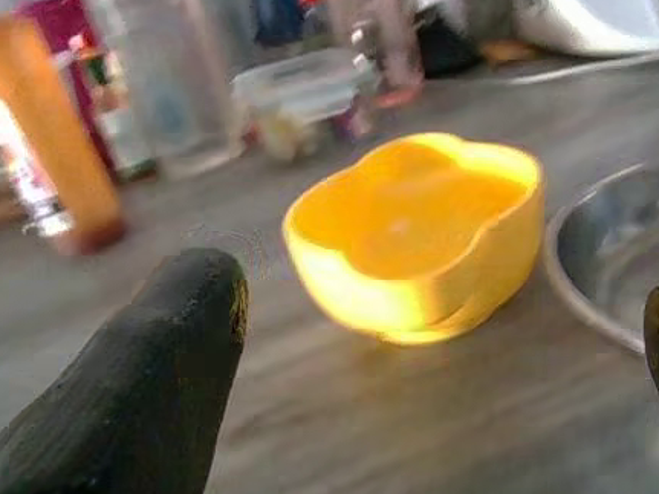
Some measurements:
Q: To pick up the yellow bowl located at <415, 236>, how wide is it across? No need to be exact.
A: I'd put it at 11 centimeters.
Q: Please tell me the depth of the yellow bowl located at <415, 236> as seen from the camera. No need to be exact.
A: Looks like 29 centimeters.
